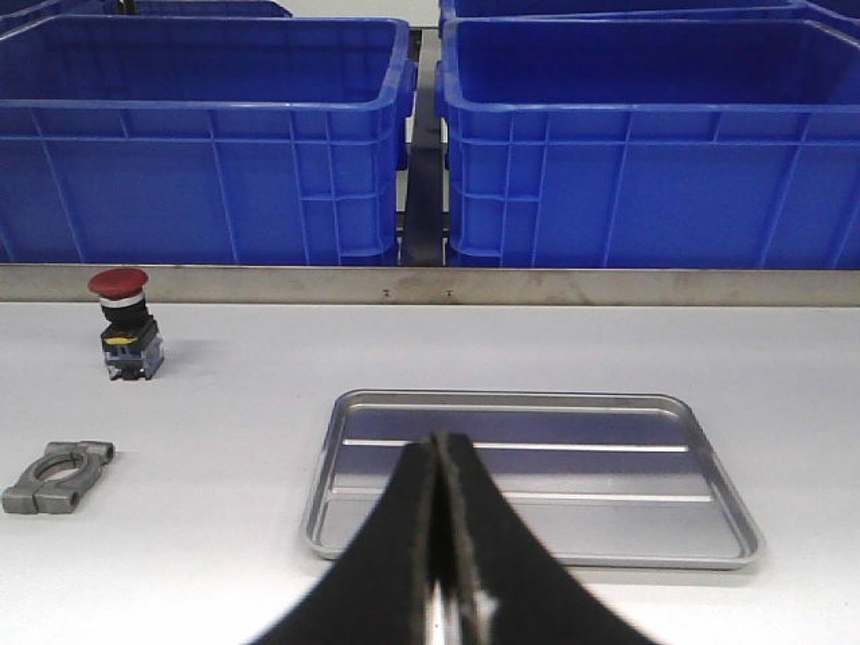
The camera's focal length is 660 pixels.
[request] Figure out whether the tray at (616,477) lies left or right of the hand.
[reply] right
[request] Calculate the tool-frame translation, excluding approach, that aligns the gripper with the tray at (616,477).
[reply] 0.107 meters to the right / 0.161 meters down
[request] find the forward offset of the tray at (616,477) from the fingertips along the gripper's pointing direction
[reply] about 0.235 meters
